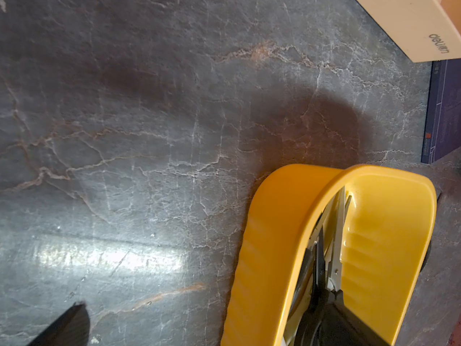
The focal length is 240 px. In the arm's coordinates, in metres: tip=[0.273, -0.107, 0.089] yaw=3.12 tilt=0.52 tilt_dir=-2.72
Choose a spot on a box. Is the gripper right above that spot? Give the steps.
Box: at (259, 262)
Going straight down, the gripper lands at: (151, 229)
Gap right in the image ≈ 0.063 m
Gap up in the image ≈ -0.022 m
Image right, in the arm's axes = (cos(yaw), sin(yaw)) = (cos(3.12), sin(3.12)) = (-1.000, 0.022)
Image up, in the arm's axes = (-sin(yaw), cos(yaw)) = (-0.022, -1.000)
Move = gap right × image right + gap up × image up = 0.063 × (-1.000, 0.022) + (-0.022) × (-0.022, -1.000) = (-0.063, 0.023) m
New position = tip + move = (0.273, -0.107) + (-0.063, 0.023) = (0.210, -0.084) m
Length of the move = √((-0.063)² + 0.023²) = 0.067 m
Lined up (within 0.02 m)? 0.067 ≥ 0.02, so no
